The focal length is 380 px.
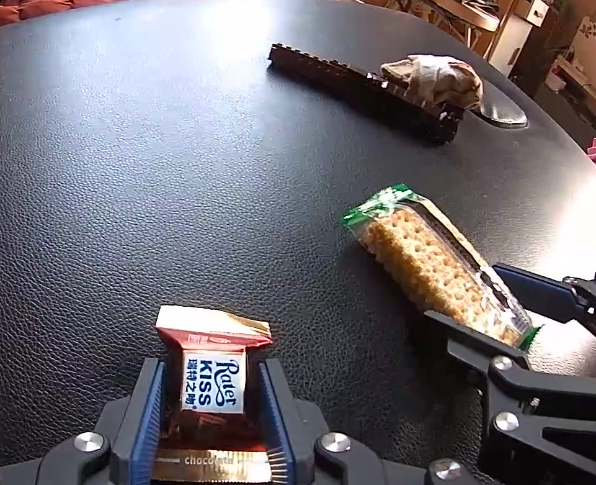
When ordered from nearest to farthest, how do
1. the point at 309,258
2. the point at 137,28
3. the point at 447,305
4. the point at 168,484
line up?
the point at 168,484 → the point at 447,305 → the point at 309,258 → the point at 137,28

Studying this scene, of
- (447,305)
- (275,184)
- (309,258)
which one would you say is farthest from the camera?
(275,184)

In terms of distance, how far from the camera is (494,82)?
47.7 centimetres

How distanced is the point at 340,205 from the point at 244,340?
107 millimetres

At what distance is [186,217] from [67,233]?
0.182 ft

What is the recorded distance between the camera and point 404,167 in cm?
24.2

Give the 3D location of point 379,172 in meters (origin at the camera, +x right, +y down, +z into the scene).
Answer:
(0.051, -0.043, 0.230)

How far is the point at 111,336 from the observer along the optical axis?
12.4 cm

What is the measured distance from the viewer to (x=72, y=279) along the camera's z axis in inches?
5.22

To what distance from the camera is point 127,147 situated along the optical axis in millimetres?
188

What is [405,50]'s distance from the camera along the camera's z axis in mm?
418

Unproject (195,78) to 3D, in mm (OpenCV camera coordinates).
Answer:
(-68, -119, 249)

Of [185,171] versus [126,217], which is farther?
[185,171]

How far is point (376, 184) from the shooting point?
0.22 m

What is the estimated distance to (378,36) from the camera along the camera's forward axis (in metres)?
0.42

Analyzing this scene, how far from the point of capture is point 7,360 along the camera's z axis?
104 millimetres

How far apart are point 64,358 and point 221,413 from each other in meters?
0.06

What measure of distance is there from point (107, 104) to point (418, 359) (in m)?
0.23

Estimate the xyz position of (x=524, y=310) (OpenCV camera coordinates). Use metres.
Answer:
(0.120, 0.031, 0.172)

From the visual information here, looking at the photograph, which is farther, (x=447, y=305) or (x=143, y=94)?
(x=143, y=94)

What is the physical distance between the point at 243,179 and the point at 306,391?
0.11 metres

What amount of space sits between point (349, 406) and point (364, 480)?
0.07 m

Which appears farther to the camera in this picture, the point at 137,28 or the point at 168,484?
the point at 137,28
